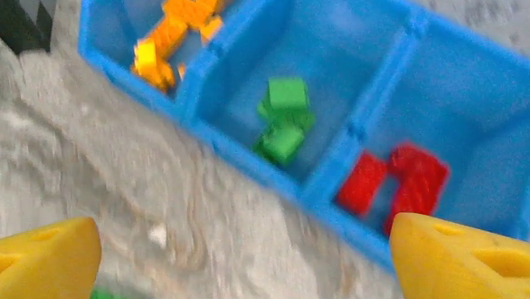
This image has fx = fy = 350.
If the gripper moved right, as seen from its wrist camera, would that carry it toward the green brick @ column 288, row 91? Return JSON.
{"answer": "yes"}

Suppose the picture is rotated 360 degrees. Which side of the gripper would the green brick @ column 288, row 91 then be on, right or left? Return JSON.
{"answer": "right"}

